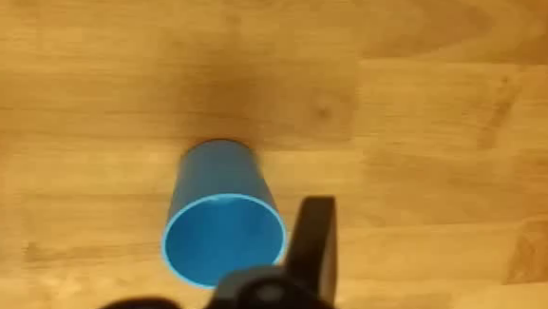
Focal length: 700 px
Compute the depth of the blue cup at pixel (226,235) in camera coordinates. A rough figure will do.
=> 51 cm
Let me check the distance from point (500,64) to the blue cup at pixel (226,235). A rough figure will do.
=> 24 cm
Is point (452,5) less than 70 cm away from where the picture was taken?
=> Yes
